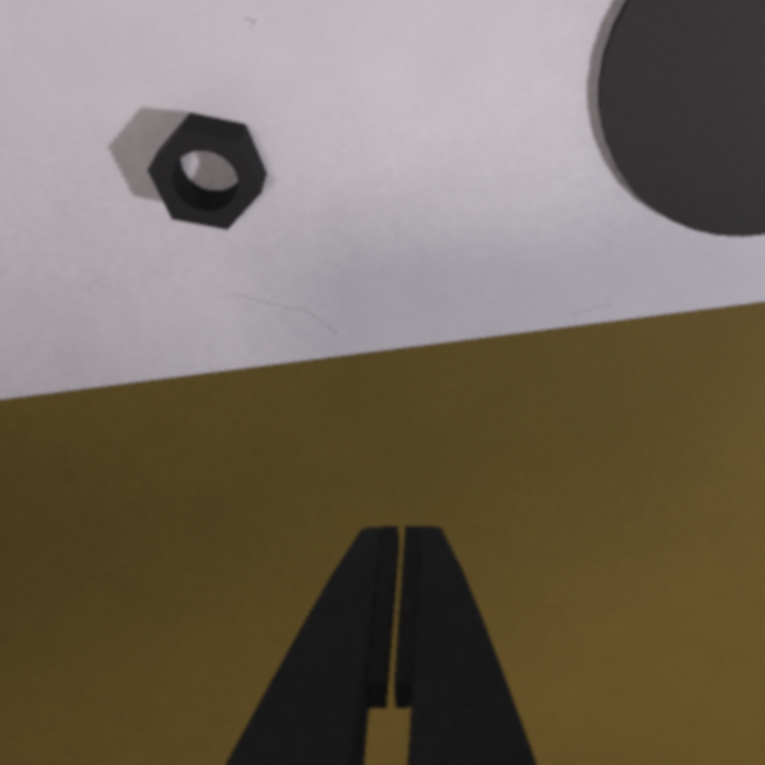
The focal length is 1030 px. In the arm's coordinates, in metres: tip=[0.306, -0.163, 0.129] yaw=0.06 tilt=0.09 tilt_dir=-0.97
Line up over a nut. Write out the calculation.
Nut: pixel (194, 196)
Spot straight below the gripper: (400, 140)
Offset right in the image: about -0.057 m
Offset up in the image: about -0.011 m
Image right, in the arm's axes = (cos(yaw), sin(yaw)) = (cos(0.06), sin(0.06)) = (0.998, 0.060)
Image up, in the arm's axes = (-sin(yaw), cos(yaw)) = (-0.060, 0.998)
Move = offset right * image right + offset up * image up = -0.057 * (0.998, 0.060) + (-0.011) * (-0.060, 0.998) = (-0.056, -0.014) m
New position = tip + move = (0.306, -0.163) + (-0.056, -0.014) = (0.250, -0.177) m
Distance to move = sqrt((-0.056)^2 + (-0.014)^2) = 0.058 m
Lined up already (within 0.02 m)? 0.058 >= 0.02, so no
